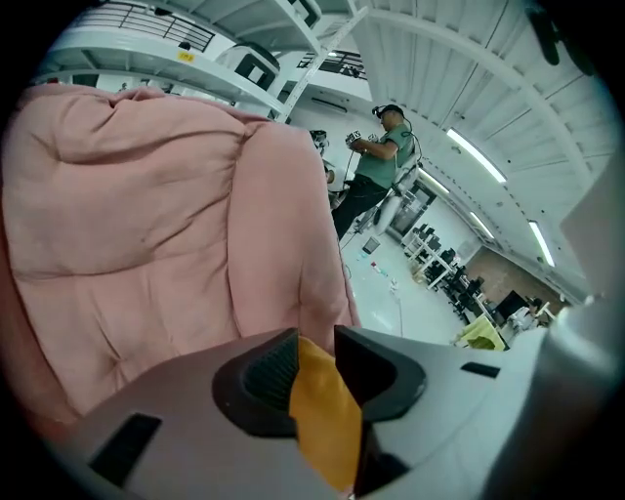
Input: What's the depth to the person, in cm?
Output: 99.1 centimetres
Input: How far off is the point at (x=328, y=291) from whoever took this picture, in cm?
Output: 21.7 centimetres
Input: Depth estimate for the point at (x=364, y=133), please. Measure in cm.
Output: 316.0 centimetres
